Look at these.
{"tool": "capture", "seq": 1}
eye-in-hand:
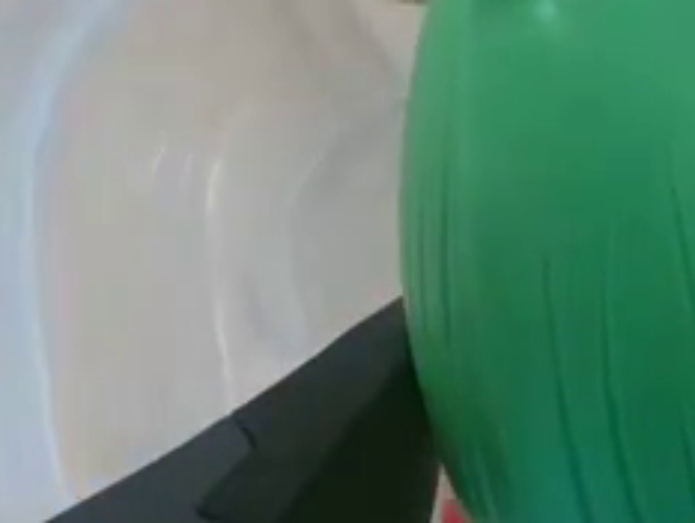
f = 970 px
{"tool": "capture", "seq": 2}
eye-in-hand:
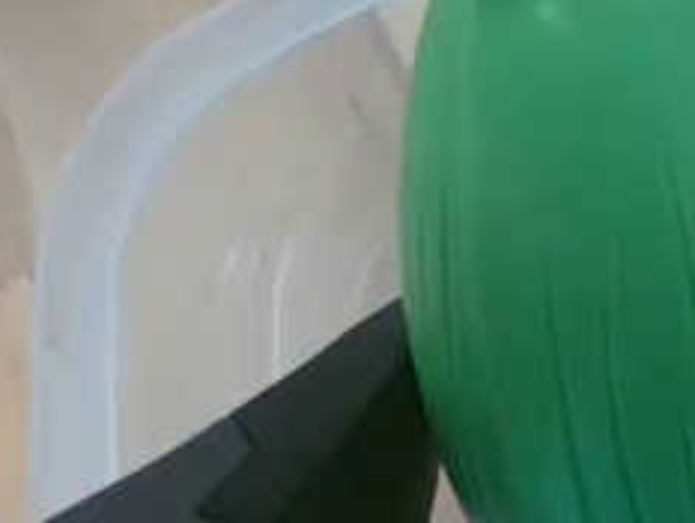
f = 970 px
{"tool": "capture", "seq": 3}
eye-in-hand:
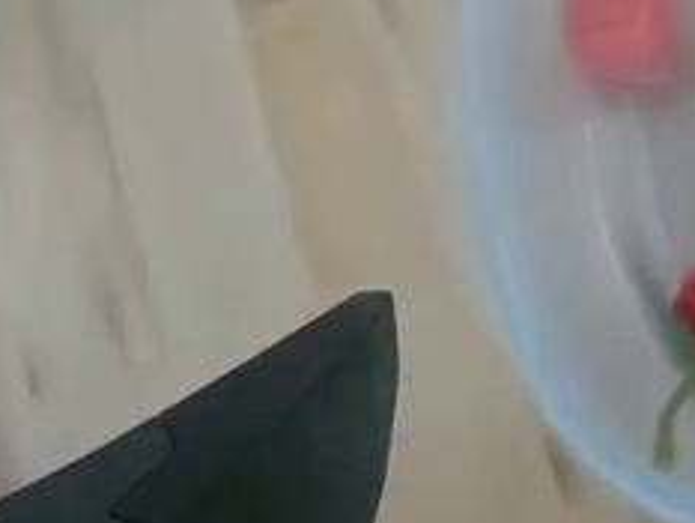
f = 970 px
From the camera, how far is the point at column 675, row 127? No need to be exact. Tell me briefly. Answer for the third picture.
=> It's 0.22 metres away.
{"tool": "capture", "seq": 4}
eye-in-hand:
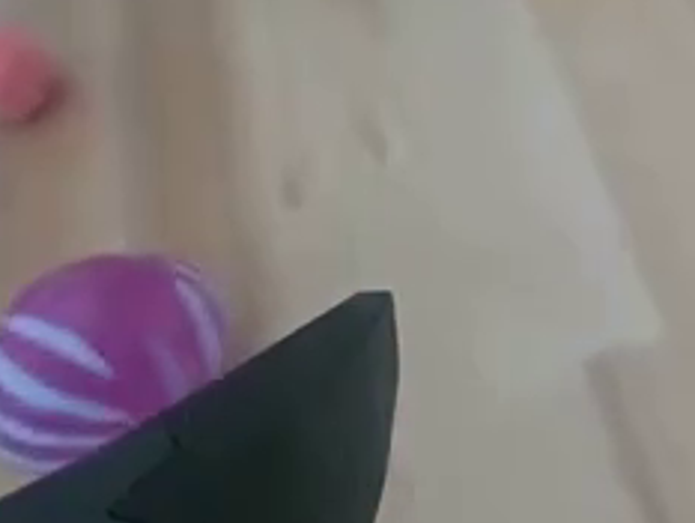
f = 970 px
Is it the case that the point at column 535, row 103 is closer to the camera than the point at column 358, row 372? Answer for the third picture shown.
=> no
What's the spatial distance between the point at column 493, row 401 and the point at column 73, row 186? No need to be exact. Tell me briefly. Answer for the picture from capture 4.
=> Around 0.15 metres.
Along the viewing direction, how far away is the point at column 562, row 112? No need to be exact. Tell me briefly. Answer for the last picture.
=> Around 0.26 metres.
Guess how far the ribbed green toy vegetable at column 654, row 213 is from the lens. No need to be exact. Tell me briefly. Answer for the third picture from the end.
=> Somewhere near 0.07 metres.
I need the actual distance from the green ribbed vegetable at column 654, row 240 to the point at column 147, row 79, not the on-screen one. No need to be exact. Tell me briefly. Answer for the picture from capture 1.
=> Around 0.16 metres, point to point.
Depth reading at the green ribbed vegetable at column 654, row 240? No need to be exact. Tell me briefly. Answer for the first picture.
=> It's 0.07 metres away.
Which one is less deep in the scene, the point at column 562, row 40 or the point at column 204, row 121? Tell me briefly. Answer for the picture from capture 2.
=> The point at column 562, row 40 sits closer.
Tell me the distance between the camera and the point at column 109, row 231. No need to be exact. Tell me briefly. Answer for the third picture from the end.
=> About 0.17 metres.
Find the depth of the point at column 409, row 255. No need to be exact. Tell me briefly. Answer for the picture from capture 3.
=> 0.25 metres, roughly.
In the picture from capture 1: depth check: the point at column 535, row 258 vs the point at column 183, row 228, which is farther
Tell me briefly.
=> The point at column 183, row 228.
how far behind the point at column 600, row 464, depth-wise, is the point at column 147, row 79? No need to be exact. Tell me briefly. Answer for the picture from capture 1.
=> About 0.14 metres further away.
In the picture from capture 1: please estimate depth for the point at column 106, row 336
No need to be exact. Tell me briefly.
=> I'd say 0.21 metres.
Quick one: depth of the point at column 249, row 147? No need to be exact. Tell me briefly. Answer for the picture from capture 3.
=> That's 0.27 metres.
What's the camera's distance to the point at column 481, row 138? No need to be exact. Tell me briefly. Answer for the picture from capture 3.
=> Looks like 0.20 metres.
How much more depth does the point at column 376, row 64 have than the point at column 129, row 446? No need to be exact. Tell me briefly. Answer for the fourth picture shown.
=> Depth difference is 0.21 metres.
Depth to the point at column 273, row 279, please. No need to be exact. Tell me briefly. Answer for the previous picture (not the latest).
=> Around 0.26 metres.
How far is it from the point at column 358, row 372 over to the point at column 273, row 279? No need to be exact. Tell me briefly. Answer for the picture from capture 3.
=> approx 0.17 metres
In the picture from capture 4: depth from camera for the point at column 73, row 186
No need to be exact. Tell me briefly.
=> It's about 0.31 metres away.
